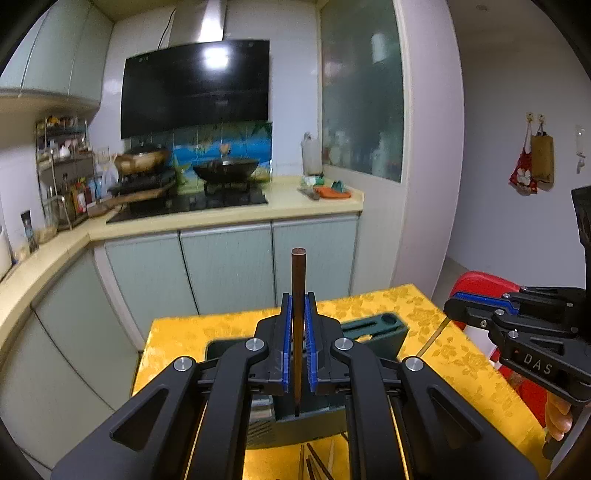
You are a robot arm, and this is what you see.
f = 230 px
i need the depth for the tabletop at (x=454, y=354)
Tell me briefly.

33.2 cm or so.

Determine whether the dark brown chopstick at (x=297, y=295) is positioned at a distance of less than 6 cm from the camera.

No

In this picture, how far from the camera is point (x=126, y=193)? Tell me briefly.

It's roughly 77.9 cm from the lens.

From where this photo was taken, how far away is point (x=436, y=206)? Tell me briefly.

I'd estimate 72.5 cm.

What distance is point (x=320, y=72) from the camera at? Tell me briefly.

It's 112.2 cm away.

Say the depth of point (x=366, y=85). Tell me briefly.

Estimated at 75.2 cm.

Checking: how far is point (x=234, y=82) from my camera right now? Tell me briefly.

Looks like 95.1 cm.

